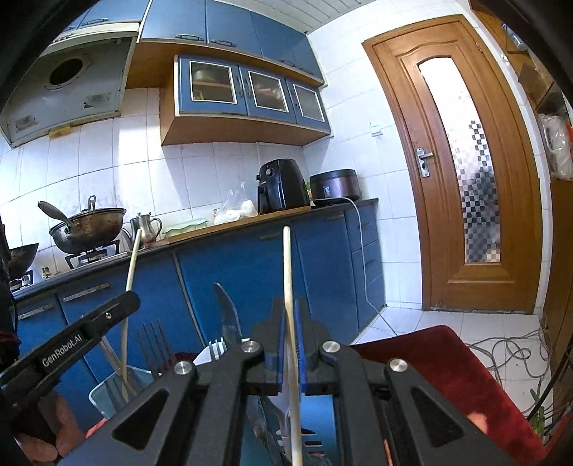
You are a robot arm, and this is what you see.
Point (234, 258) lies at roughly 0.68 m from the camera.
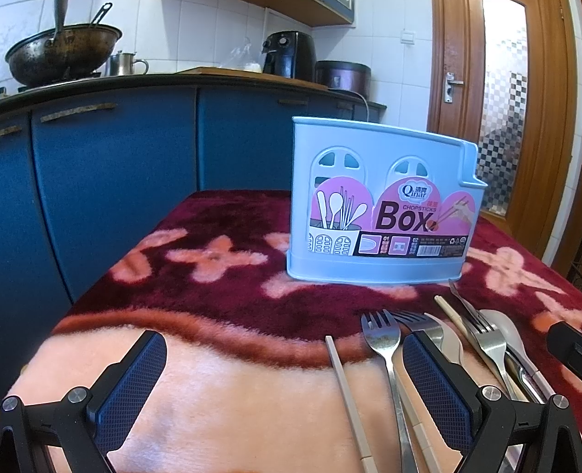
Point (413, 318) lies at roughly 0.18 m from the camera.
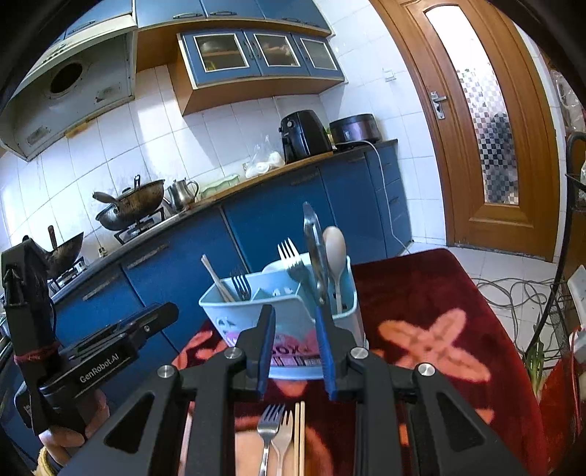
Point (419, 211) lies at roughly 1.41 m from the camera.
